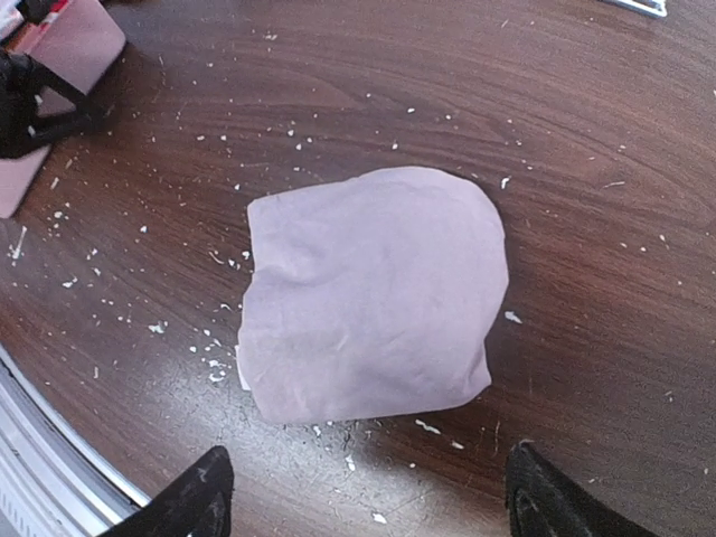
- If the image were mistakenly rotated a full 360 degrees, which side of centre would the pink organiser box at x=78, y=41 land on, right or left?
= left
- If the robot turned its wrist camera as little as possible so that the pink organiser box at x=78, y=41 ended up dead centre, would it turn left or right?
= left
